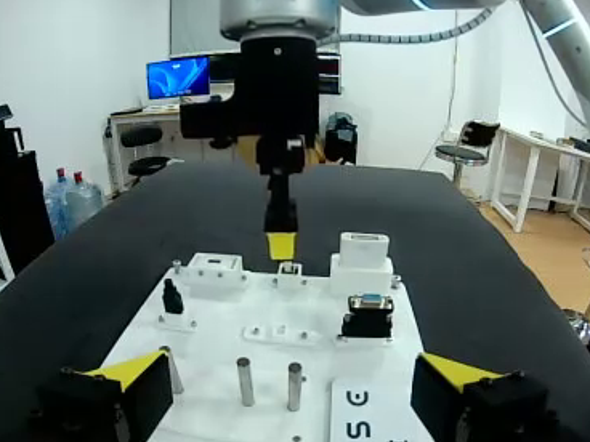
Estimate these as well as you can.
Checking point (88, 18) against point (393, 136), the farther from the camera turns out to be point (393, 136).
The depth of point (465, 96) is 244 centimeters.
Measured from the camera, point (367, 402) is 20 centimeters away.
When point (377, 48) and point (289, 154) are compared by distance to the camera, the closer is point (289, 154).
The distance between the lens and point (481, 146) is 186 centimeters.
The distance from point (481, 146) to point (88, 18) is 281 centimeters.
